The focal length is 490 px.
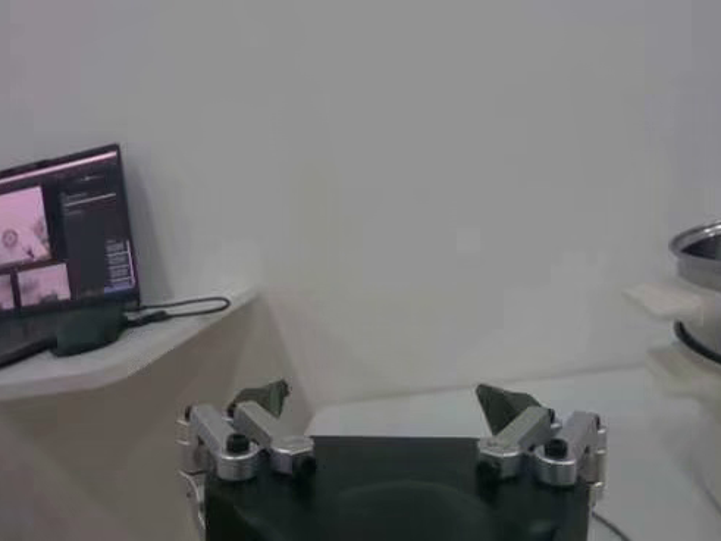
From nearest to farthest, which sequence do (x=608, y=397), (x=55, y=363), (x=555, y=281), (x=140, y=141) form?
(x=55, y=363)
(x=608, y=397)
(x=555, y=281)
(x=140, y=141)

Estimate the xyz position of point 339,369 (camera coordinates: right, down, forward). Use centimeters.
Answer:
(-3.3, 15.9, 77.6)

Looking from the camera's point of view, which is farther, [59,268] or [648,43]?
[59,268]

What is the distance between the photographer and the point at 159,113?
76.6 centimetres

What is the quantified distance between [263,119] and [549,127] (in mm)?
420

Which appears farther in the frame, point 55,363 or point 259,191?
point 259,191

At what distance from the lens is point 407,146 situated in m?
0.715

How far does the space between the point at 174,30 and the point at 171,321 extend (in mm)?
460

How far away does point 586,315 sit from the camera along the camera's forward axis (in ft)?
2.335

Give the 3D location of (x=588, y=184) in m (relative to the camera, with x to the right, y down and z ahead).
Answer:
(0.323, -0.121, 0.684)

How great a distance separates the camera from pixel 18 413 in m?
0.857

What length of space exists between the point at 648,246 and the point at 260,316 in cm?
59.0

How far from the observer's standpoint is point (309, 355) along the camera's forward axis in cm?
78.1

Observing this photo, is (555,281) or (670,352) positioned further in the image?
(555,281)

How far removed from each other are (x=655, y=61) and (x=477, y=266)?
0.361m

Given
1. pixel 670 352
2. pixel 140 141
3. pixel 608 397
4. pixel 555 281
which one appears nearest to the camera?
pixel 670 352

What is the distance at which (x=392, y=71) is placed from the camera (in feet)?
2.311

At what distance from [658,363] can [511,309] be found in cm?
33.5

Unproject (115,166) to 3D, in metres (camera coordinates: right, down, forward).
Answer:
(-0.381, -0.160, 0.753)

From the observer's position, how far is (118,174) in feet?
2.467

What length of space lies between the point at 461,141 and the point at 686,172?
0.309 metres

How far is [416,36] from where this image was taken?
2.274ft

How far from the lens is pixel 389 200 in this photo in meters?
0.730
